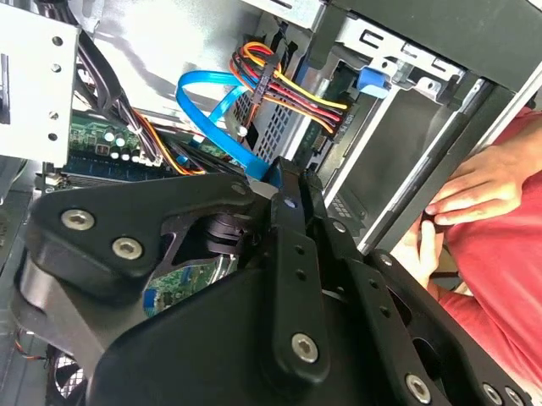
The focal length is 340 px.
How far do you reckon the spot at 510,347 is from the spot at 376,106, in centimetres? approximately 64.2 cm
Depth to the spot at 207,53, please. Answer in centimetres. approximately 29.8 cm
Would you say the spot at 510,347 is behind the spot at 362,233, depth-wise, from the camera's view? yes
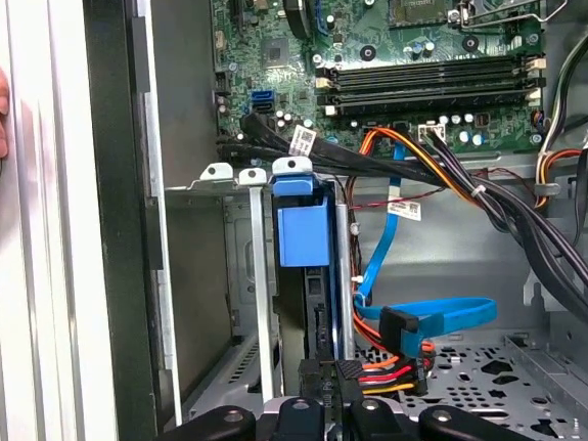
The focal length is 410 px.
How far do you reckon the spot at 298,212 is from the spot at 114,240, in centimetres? approximately 8.0 cm
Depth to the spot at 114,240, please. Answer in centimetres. approximately 17.5 cm
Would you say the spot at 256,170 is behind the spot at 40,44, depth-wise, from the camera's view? no
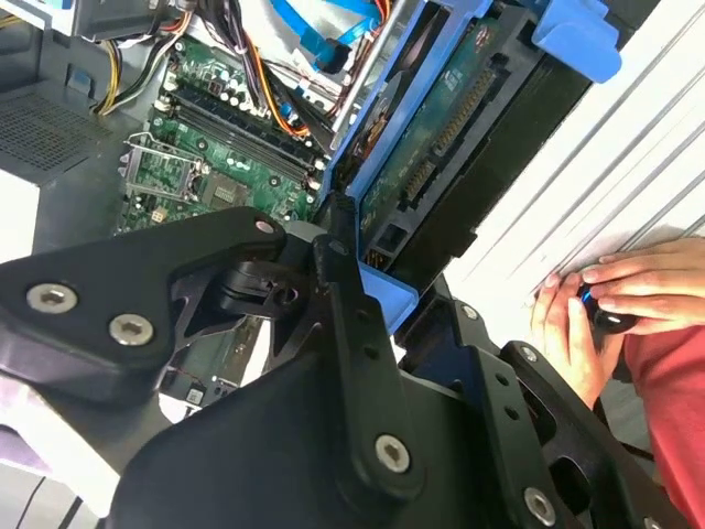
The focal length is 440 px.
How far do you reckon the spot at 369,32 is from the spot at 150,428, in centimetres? approximately 30.2 cm
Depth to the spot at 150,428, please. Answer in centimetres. approximately 6.5 cm
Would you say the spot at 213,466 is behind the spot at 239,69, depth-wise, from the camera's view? no
